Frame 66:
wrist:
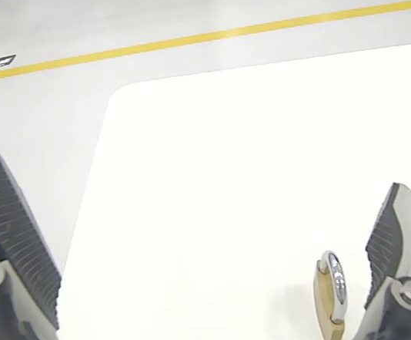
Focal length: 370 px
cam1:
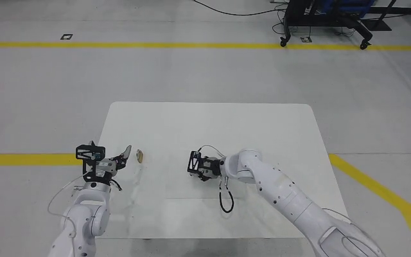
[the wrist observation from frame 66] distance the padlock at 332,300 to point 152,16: 2.483 m
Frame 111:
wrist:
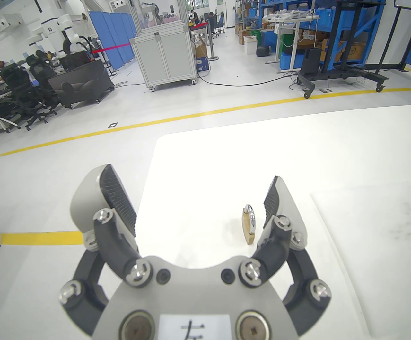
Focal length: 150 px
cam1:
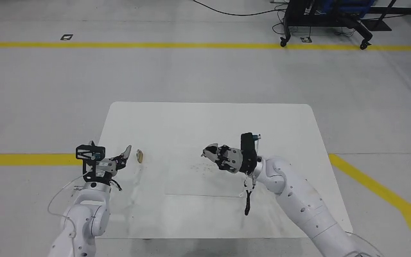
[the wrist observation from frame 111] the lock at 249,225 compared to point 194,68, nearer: The lock at 249,225
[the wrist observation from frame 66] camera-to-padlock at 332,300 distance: 0.204 m
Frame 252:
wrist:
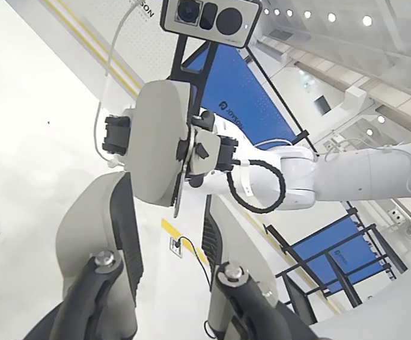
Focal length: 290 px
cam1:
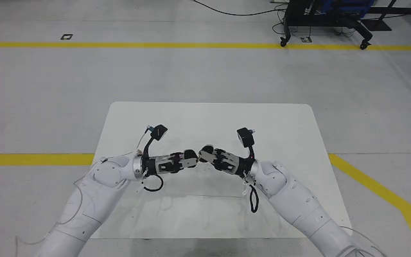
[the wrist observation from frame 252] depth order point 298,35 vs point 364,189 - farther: Point 298,35
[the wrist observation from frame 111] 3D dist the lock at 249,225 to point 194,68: 3.224 m
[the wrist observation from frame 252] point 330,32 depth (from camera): 6.510 m
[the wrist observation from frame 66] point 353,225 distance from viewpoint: 0.287 m
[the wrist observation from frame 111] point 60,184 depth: 1.583 m
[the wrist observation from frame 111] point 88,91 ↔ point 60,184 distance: 2.433 m
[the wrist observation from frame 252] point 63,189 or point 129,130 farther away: Point 63,189
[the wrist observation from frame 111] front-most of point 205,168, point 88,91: Point 205,168
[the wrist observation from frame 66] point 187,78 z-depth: 0.467 m
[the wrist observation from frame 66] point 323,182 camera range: 0.320 m
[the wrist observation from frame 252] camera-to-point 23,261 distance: 0.260 m
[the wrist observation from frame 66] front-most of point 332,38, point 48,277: Point 48,277
